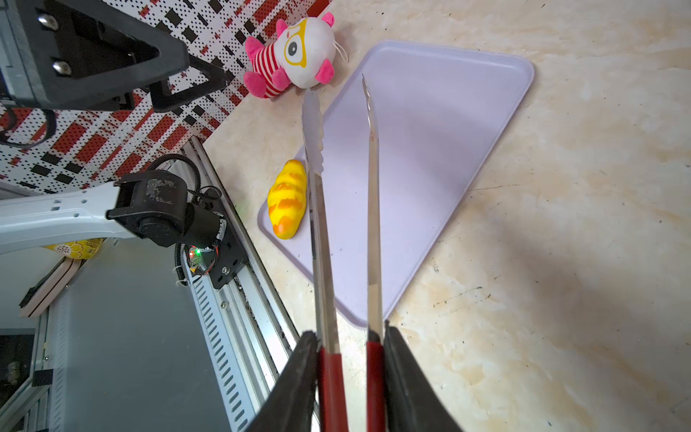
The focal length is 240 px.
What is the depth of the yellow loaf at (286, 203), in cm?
36.9
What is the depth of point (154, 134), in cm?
56.8
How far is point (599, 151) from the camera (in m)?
0.251
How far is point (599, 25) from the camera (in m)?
0.296
